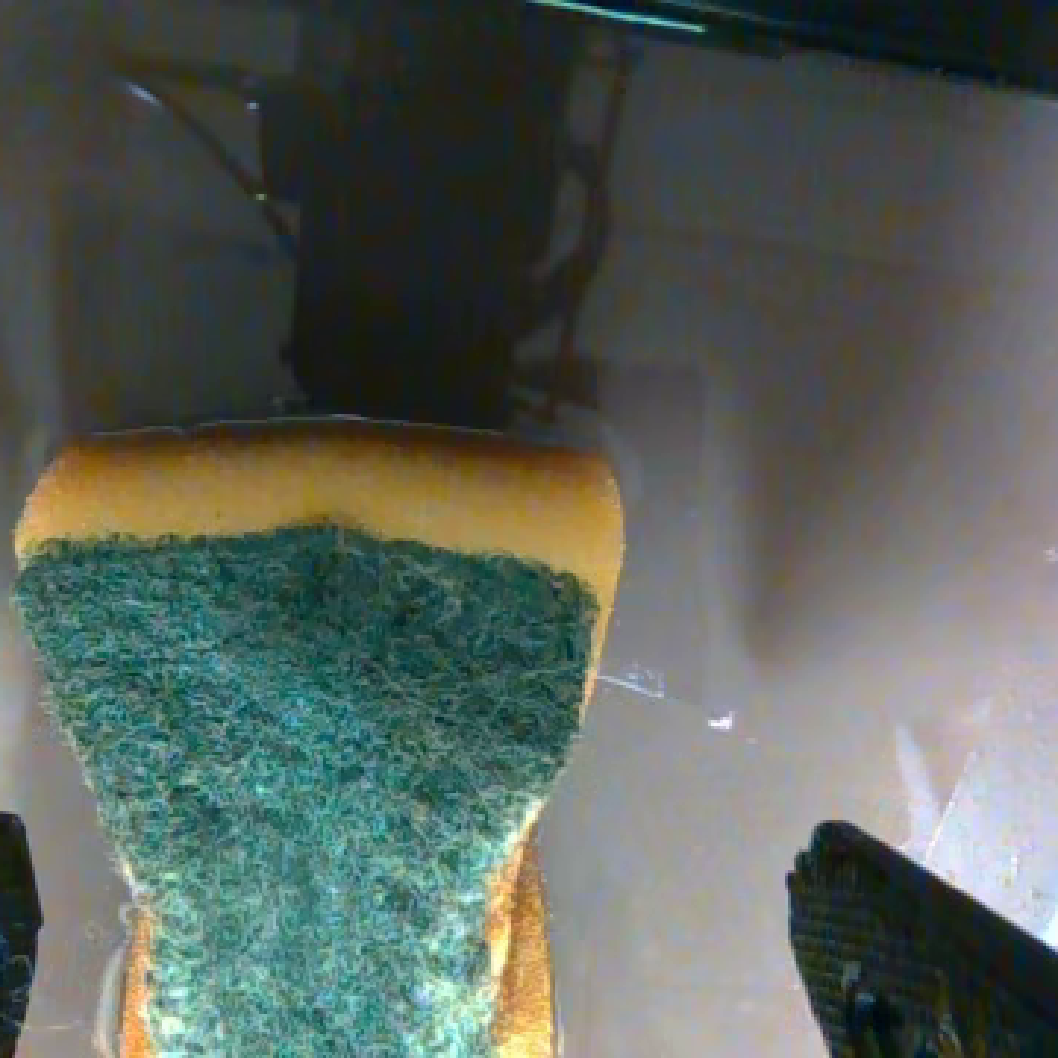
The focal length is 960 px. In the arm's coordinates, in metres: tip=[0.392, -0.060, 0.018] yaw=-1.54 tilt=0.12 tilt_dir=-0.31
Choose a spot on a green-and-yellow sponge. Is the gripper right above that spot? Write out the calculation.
Green-and-yellow sponge: pixel (307, 706)
Spot straight below the gripper: (407, 868)
Error right in the picture ≈ -0.008 m
Error up in the picture ≈ 0.023 m
Picture right, in the arm's axes = (cos(yaw), sin(yaw)) = (cos(-1.54), sin(-1.54)) = (0.031, -1.000)
Picture up, in the arm's axes = (-sin(yaw), cos(yaw)) = (1.000, 0.031)
Move = error right × picture right + error up × picture up = -0.008 × (0.031, -1.000) + 0.023 × (1.000, 0.031) = (0.023, 0.009) m
New position = tip + move = (0.392, -0.060) + (0.023, 0.009) = (0.415, -0.051) m
Distance to move = √(0.023² + 0.009²) = 0.025 m
Lined up (within 0.02 m)? 0.025 ≥ 0.02, so no
